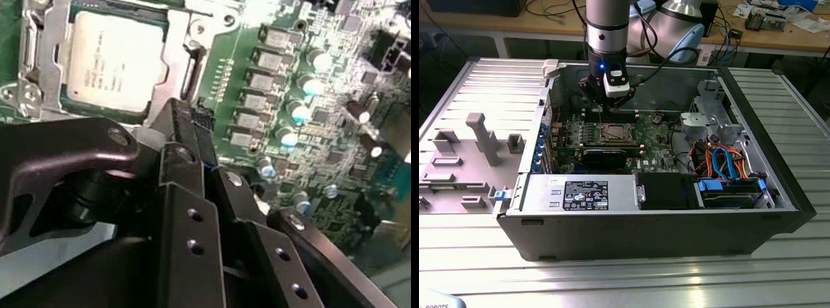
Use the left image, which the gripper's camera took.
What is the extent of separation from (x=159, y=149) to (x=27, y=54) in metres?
0.099

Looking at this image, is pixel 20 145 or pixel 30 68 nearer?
pixel 20 145

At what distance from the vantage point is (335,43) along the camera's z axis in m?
0.208

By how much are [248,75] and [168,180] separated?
0.385 ft

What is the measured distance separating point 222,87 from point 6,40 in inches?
4.04

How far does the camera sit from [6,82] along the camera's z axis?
0.200 metres

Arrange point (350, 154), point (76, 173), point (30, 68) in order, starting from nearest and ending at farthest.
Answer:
point (76, 173) → point (30, 68) → point (350, 154)

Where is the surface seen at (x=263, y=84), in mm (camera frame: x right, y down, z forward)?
(26, -32, 207)

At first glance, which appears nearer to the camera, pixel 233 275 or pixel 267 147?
pixel 233 275

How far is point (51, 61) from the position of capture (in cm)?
19.0

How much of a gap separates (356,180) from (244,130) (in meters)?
0.073

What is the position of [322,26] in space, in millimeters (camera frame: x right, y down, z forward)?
(51, -57, 203)

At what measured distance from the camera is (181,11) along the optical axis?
186 mm

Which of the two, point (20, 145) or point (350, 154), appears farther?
point (350, 154)

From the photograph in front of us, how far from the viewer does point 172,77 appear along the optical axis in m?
0.200

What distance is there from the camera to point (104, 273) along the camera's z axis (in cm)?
7.6

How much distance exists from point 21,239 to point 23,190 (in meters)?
0.015

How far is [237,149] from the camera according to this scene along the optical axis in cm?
23.2

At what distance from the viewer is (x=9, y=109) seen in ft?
0.681

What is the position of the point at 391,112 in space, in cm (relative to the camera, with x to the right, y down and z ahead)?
(9.0, -2.1, 22.7)

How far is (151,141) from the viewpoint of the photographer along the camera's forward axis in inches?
5.11

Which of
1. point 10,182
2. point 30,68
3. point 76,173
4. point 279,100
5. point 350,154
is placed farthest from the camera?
point 350,154

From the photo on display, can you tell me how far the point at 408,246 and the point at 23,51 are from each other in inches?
8.25
